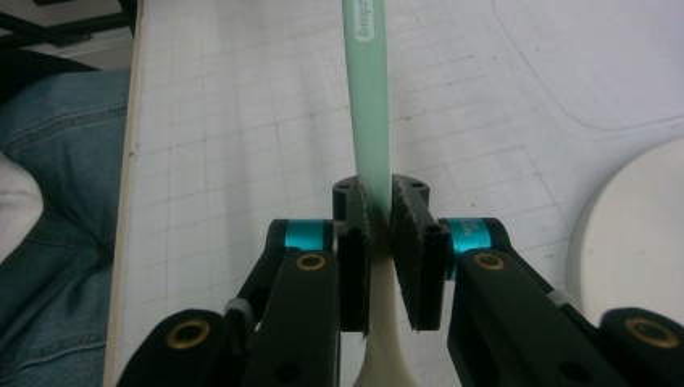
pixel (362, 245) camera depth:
76 millimeters
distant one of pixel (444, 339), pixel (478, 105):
pixel (478, 105)
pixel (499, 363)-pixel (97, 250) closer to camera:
pixel (499, 363)
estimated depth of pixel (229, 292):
182 millimeters
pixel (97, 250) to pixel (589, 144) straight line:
420 millimeters
